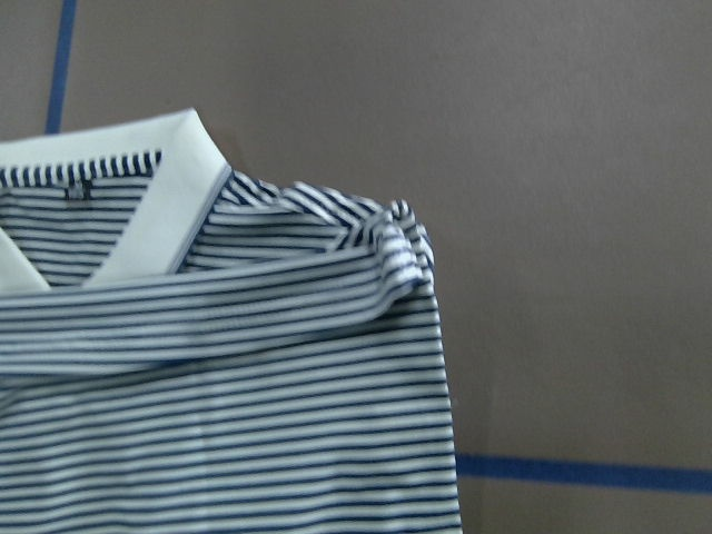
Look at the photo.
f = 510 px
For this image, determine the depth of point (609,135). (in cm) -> 23.9 centimeters.
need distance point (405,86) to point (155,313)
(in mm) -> 171 millimeters.
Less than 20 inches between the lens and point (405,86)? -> Yes.
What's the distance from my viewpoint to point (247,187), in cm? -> 26.7 centimeters.
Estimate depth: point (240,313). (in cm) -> 25.0 centimeters.
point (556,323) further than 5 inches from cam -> Yes.
